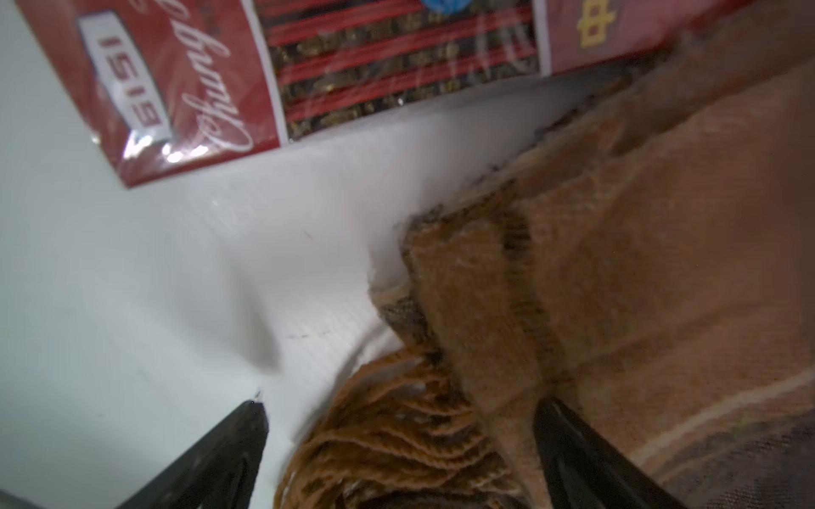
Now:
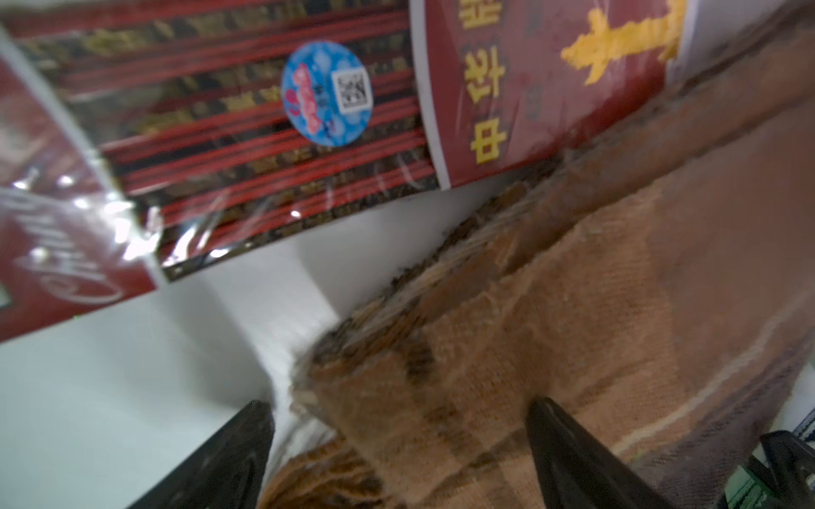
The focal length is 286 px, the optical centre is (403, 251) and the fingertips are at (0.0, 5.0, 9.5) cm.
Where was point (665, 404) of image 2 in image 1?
[782, 364]
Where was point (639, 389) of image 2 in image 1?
[751, 339]
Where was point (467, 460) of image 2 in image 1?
[550, 370]
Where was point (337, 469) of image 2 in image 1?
[410, 375]
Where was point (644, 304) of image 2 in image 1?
[764, 233]
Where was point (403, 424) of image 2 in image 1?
[492, 306]
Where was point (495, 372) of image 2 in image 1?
[586, 278]
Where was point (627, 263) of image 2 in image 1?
[745, 180]
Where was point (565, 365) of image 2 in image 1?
[666, 284]
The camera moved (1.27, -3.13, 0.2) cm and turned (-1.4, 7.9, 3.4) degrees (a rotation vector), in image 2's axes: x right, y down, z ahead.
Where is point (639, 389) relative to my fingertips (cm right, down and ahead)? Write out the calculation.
In image 1: (751, 339)
Lens distortion: small
Corrected for the turn = (751, 339) rotated by (1.4, -7.9, -3.4) degrees = (669, 303)
Shift in y = 303 - 389 = -86 px
Pixels from centre = 303 - 251 = 52 px
Depth = (focal length * move down - pixels from centre * move ahead) / shift = (286 * (-3.13) - 52 * 0.2) / (-86) = (-895.18 - 10.4) / (-86) = -905.58 / (-86) = 10.5 cm
Right of the camera: about 8.7 cm
Down from the camera: about 4.8 cm
Offset = (right, down, depth) - fingertips = (8.7, 4.8, 10.5) - (0.0, 5.0, 9.5) = (8.7, -0.2, 1.0) cm
Is that point where the fingertips would close? no
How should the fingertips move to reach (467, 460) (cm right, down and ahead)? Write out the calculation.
In image 1: (550, 370)
Lens distortion: small
Corrected for the turn = (550, 370) rotated by (1.4, -7.9, -3.4) degrees = (508, 348)
Shift in y = 348 - 460 = -112 px
Pixels from centre = 348 - 251 = 97 px
Depth = (focal length * move down - pixels from centre * move ahead) / shift = (286 * (-3.13) - 97 * 0.2) / (-112) = (-895.18 - 19.4) / (-112) = -914.58 / (-112) = 8.2 cm
Right of the camera: about 1.8 cm
Down from the camera: about 5.6 cm
Offset = (right, down, depth) - fingertips = (1.8, 5.6, 8.2) - (0.0, 5.0, 9.5) = (1.8, 0.6, -1.3) cm
Is that point where the fingertips would close? yes
